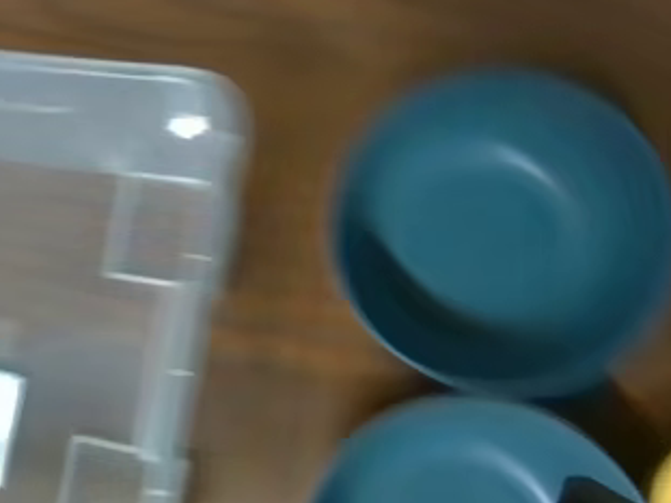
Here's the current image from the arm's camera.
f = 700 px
What's the z-distance of point 288,236 from the camera (inches)? Around 17.1 inches.
Can you tell how far point 641,294 is from the camera (inches)? Approximately 15.0 inches.
So how far is point 641,294 from point 609,160 (inches)? They're about 2.9 inches apart.
Camera-to-point 223,491 range (inches)? 16.0 inches.
